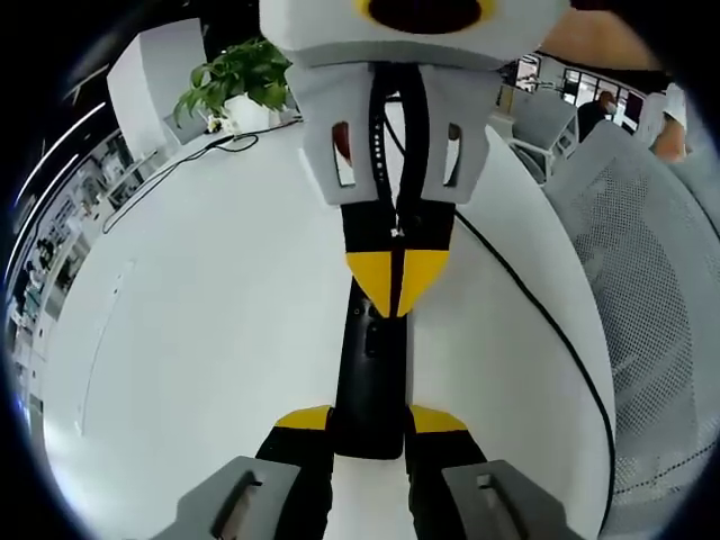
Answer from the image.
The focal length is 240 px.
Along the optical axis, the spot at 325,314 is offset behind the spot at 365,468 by 59 millimetres.
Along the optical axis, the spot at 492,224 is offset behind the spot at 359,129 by 133 millimetres.
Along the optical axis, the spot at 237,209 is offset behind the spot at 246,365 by 108 millimetres.
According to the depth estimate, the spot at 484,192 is 237 millimetres from the camera.
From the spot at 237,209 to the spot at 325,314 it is 201 millimetres.
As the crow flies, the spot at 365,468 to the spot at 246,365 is 105 millimetres.
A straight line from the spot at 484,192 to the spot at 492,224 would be 57 millimetres long.
